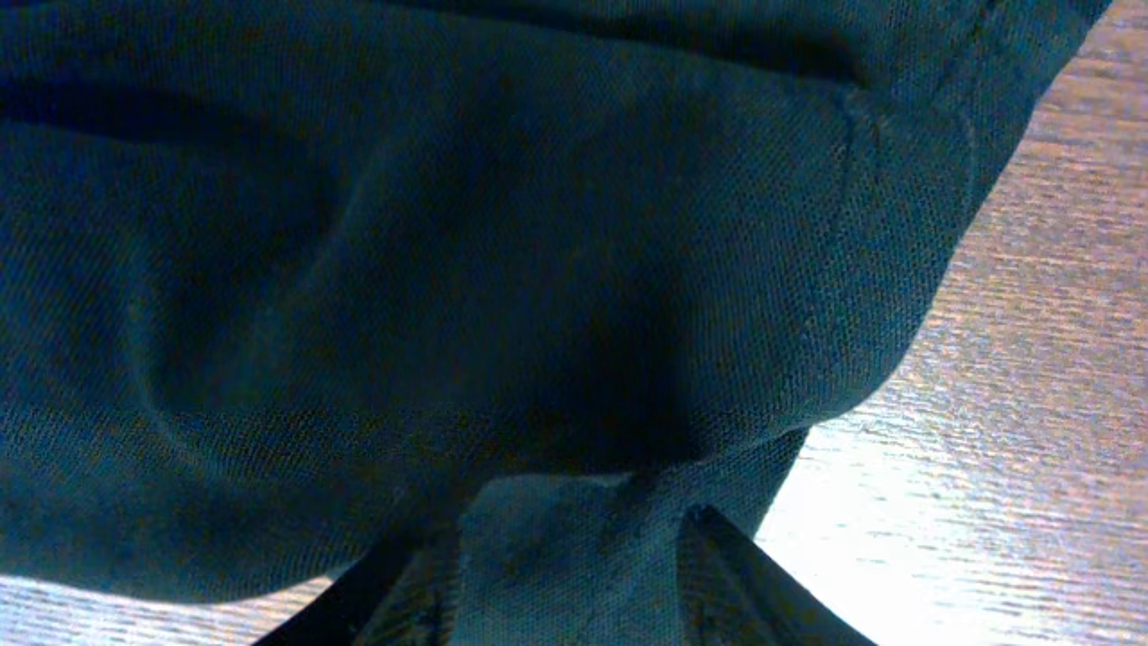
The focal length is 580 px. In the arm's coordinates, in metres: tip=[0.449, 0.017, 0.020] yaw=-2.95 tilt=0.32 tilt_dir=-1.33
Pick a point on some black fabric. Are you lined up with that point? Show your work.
Black fabric: pixel (469, 262)
Spot straight below the gripper: (569, 489)
Gap right in the image ~ -0.018 m
Gap up in the image ~ 0.043 m
Image right, in the arm's axes = (cos(yaw), sin(yaw)) = (cos(-2.95), sin(-2.95)) = (-0.982, -0.190)
Image up, in the arm's axes = (-sin(yaw), cos(yaw)) = (0.190, -0.982)
Move = gap right * image right + gap up * image up = -0.018 * (-0.982, -0.190) + 0.043 * (0.190, -0.982) = (0.026, -0.039) m
New position = tip + move = (0.449, 0.017) + (0.026, -0.039) = (0.475, -0.022) m
Distance to move = sqrt(0.026**2 + (-0.039)**2) = 0.047 m
Lined up (within 0.02 m)? 0.047 >= 0.02, so no
